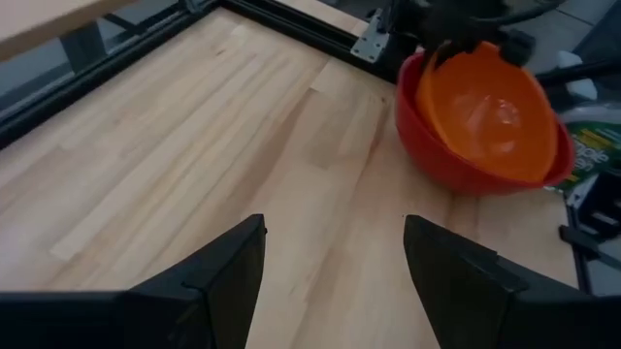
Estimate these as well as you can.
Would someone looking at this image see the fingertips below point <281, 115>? yes
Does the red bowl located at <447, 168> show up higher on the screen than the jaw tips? yes
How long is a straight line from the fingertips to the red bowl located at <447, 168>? 340 mm
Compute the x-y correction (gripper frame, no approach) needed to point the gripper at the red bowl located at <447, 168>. right by 163 mm / down by 72 mm
